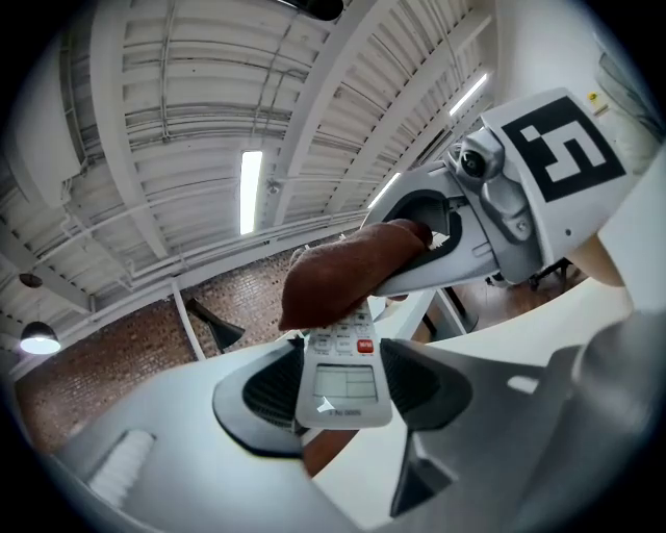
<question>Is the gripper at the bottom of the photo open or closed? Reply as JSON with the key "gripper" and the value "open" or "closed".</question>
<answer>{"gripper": "closed"}</answer>
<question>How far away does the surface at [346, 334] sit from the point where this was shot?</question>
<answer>9.6 cm</answer>
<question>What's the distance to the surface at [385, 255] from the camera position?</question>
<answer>9.4 cm</answer>
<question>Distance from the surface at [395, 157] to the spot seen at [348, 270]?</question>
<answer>457.0 cm</answer>
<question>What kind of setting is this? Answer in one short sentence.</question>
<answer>It is an indoor room with exposed ceiling beams and a brick wall.</answer>
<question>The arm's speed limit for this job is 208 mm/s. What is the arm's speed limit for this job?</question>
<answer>208 mm/s</answer>
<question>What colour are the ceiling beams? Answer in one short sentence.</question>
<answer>The ceiling beams are white.</answer>
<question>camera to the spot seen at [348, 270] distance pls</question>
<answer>8.9 cm</answer>
